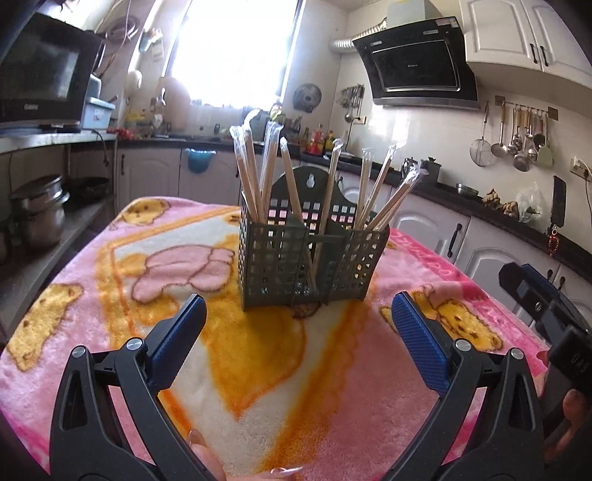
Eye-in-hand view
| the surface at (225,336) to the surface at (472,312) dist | 40.1 centimeters |
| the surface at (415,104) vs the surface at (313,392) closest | The surface at (313,392) |
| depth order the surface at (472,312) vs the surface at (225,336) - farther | The surface at (472,312) |
